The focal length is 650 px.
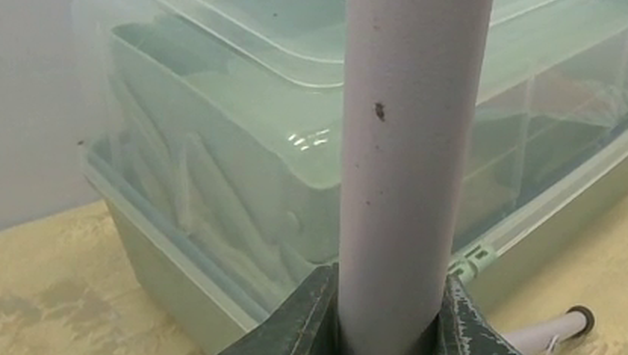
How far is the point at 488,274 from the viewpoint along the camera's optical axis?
370 millimetres

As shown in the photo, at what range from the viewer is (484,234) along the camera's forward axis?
34.1 centimetres

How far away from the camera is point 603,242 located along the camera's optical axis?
1.630 ft

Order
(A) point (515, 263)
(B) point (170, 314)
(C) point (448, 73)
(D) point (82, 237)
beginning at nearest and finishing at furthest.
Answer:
(C) point (448, 73), (A) point (515, 263), (B) point (170, 314), (D) point (82, 237)

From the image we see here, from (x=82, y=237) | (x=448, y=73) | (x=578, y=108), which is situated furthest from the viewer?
(x=82, y=237)

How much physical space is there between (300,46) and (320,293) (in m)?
0.188

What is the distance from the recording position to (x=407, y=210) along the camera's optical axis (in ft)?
0.323

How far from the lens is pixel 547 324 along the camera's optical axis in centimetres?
42.2

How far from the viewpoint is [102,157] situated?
0.385 metres

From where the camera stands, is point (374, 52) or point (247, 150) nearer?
point (374, 52)

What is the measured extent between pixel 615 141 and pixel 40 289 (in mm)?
396

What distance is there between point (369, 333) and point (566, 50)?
0.911 ft

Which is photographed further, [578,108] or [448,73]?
[578,108]

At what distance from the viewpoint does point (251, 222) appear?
286 millimetres

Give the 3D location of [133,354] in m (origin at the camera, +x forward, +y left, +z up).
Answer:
(0.425, 0.108, -0.109)

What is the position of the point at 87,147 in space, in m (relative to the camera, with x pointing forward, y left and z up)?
(0.393, 0.125, 0.017)

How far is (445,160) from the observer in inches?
3.70

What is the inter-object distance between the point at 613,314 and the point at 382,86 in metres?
0.420

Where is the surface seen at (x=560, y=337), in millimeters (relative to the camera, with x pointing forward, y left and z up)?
(417, -165, -108)

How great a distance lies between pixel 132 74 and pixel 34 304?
205mm

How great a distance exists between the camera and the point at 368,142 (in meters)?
0.095

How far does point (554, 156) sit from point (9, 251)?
14.98 inches

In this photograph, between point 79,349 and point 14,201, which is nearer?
point 79,349
